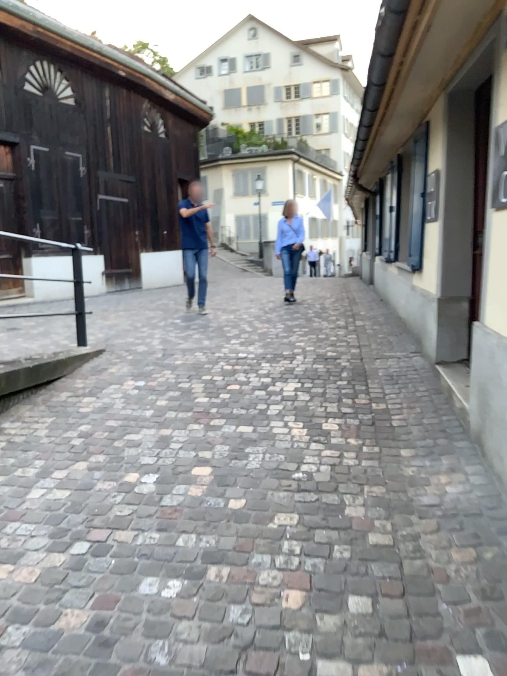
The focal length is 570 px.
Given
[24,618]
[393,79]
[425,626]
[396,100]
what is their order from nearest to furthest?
[425,626]
[24,618]
[393,79]
[396,100]

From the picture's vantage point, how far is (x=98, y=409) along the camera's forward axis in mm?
3910

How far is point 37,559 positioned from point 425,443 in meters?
2.01

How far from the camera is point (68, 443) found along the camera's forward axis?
334 centimetres

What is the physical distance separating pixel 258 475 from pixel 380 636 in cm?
116

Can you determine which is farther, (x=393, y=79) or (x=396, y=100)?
(x=396, y=100)

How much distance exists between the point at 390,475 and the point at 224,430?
1.09 metres

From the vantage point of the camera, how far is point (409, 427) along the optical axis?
131 inches

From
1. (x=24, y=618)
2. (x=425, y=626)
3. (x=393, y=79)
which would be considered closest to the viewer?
(x=425, y=626)

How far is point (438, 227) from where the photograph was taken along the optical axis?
13.7ft

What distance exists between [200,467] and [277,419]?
0.77 m

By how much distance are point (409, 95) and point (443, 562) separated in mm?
3517

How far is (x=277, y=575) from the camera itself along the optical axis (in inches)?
81.8

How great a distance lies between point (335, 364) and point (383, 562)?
2.77 metres

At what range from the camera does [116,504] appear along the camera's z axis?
2.62m

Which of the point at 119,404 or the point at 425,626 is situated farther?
the point at 119,404

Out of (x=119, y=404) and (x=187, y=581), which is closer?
(x=187, y=581)

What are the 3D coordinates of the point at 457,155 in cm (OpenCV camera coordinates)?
(145, -124, 401)

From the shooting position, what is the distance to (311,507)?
2.53 m

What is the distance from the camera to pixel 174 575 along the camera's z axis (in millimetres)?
2096

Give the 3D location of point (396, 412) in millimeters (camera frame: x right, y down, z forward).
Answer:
(915, 518, 3600)

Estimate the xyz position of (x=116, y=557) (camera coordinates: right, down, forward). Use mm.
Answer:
(-535, 890, 2221)

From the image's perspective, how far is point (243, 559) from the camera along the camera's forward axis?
2178 mm
